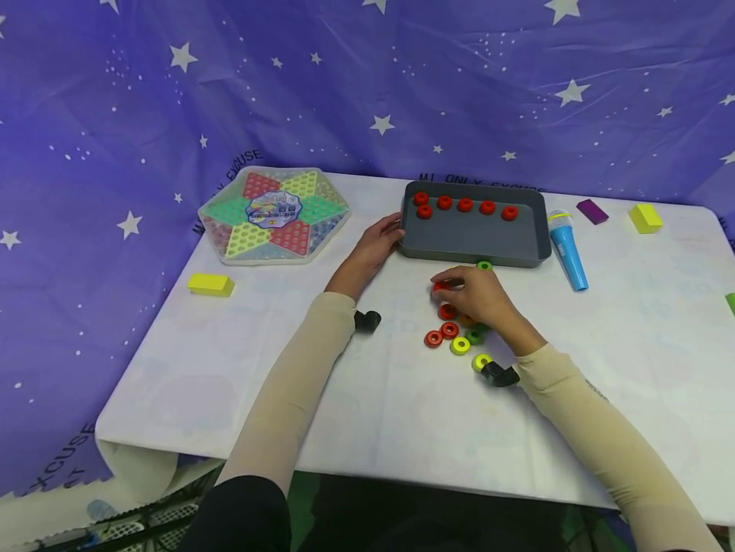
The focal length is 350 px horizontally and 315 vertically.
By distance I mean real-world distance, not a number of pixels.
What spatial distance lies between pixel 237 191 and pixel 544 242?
61.3 cm

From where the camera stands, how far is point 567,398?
0.39 m

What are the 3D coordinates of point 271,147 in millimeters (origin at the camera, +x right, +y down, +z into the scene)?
(-204, -306, 778)

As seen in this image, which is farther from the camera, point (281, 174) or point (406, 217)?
point (281, 174)

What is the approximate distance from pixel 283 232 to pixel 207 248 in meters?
0.14

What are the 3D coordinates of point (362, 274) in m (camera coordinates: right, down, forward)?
(-0.007, -0.003, 0.542)

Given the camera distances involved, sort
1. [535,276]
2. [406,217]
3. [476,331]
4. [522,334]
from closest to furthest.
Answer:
[522,334], [476,331], [535,276], [406,217]

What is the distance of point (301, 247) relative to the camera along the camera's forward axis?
0.65m

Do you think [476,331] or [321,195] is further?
[321,195]

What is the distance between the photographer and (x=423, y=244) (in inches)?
25.13

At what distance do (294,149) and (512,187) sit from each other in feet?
1.58

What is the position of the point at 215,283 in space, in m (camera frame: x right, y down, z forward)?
(-0.244, 0.014, 0.595)

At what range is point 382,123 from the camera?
2.094 feet

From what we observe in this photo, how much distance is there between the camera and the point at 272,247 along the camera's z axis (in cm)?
65.5

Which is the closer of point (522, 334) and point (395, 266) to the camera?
point (522, 334)

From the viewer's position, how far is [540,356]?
0.41 metres

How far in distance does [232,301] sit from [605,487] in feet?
1.92

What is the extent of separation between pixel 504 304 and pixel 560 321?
6.46 inches

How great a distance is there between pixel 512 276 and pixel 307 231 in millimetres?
388

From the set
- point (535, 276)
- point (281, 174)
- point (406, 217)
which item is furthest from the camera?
point (281, 174)

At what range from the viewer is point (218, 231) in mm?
683

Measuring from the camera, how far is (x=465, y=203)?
0.67 metres

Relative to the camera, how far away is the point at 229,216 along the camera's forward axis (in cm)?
71.4
